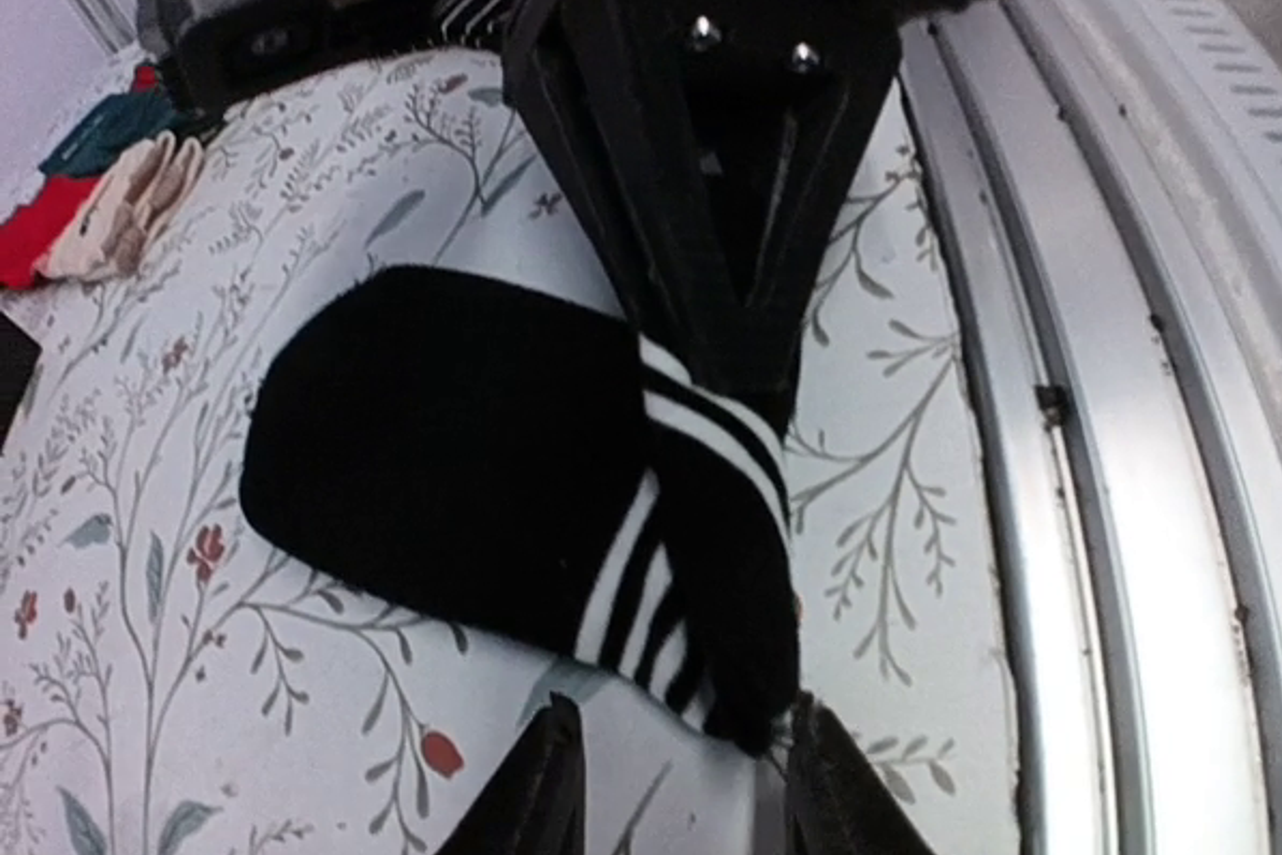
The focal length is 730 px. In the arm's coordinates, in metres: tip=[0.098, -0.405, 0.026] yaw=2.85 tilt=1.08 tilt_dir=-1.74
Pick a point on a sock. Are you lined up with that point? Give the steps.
Sock: at (469, 445)
Spot straight below the gripper: (711, 750)
Gap right in the image: about -0.049 m
Gap up in the image: about 0.062 m
Image right, in the arm's axes = (cos(yaw), sin(yaw)) = (cos(2.85), sin(2.85)) = (-0.958, 0.287)
Image up, in the arm's axes = (-sin(yaw), cos(yaw)) = (-0.287, -0.958)
Move = gap right * image right + gap up * image up = -0.049 * (-0.958, 0.287) + 0.062 * (-0.287, -0.958) = (0.029, -0.073) m
Target = tip + move = (0.098, -0.405) + (0.029, -0.073) = (0.127, -0.478) m
Distance to move = sqrt(0.029^2 + (-0.073)^2) = 0.079 m
Lined up (within 0.02 m)? 0.079 >= 0.02, so no
